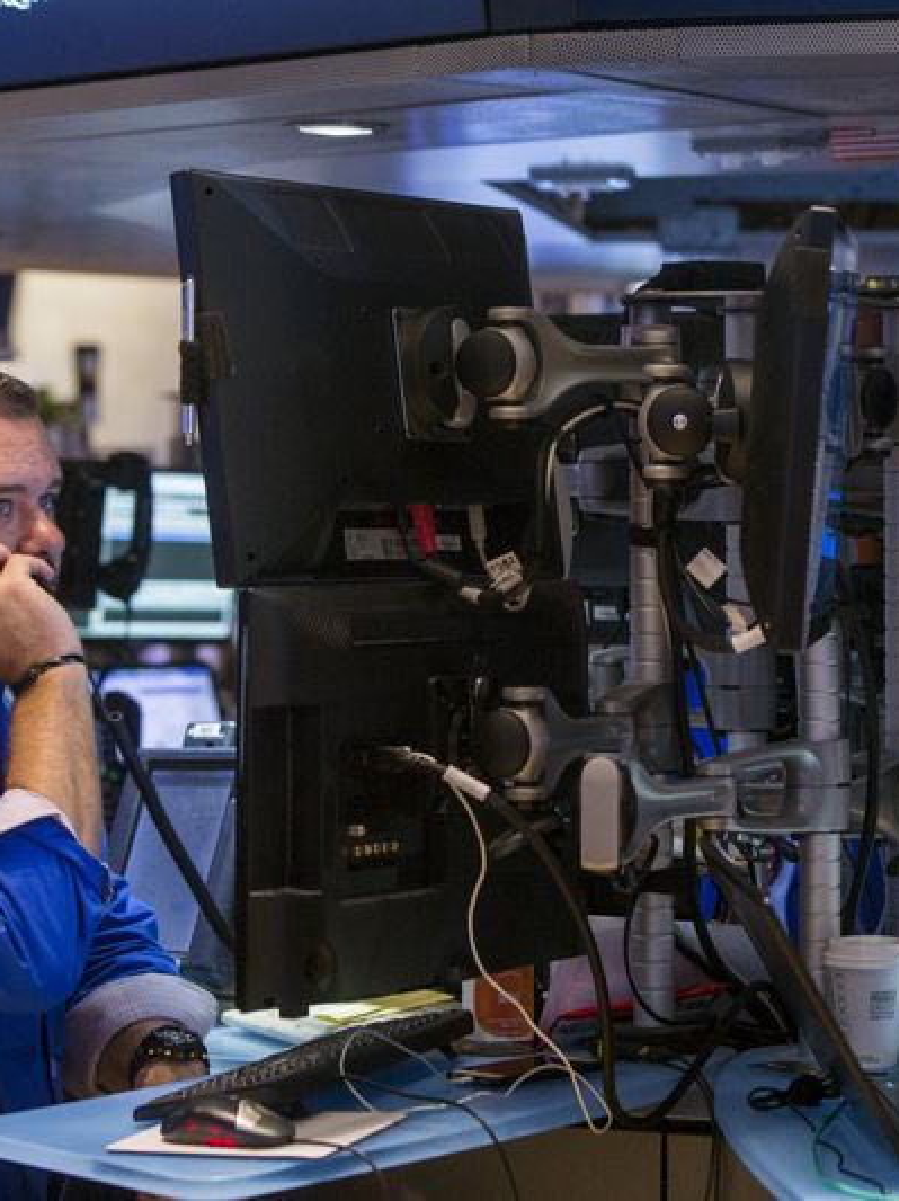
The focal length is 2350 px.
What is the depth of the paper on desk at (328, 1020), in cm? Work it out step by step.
Opposite edges: (227, 1027), (459, 1002)
Real span: about 27.3 cm
Apparent span = sqrt((459 - 227)^2 + (1027 - 1002)^2) = 233 px
Distance from the camera = focal length * real span / apparent span = 2350 * 27.3 / 233 = 275.3 cm
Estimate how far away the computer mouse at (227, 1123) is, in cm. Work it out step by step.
Opposite edges: (161, 1122), (294, 1125)
Real span: about 12.4 cm
Apparent span = sqrt((294 - 161)^2 + (1125 - 1122)^2) = 133 px
Distance from the camera = focal length * real span / apparent span = 2350 * 12.4 / 133 = 219.1 cm
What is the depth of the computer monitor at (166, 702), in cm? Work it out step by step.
Opposite edges: (99, 692), (216, 692)
Real span: about 27.6 cm
Apparent span = 216 - 99 = 117 px
Distance from the camera = focal length * real span / apparent span = 2350 * 27.6 / 117 = 554.4 cm
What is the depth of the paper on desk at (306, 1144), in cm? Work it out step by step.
Opposite edges: (107, 1146), (402, 1120)
Real span: about 27.9 cm
Apparent span = sqrt((402 - 107)^2 + (1146 - 1120)^2) = 296 px
Distance from the camera = focal length * real span / apparent span = 2350 * 27.9 / 296 = 221.5 cm
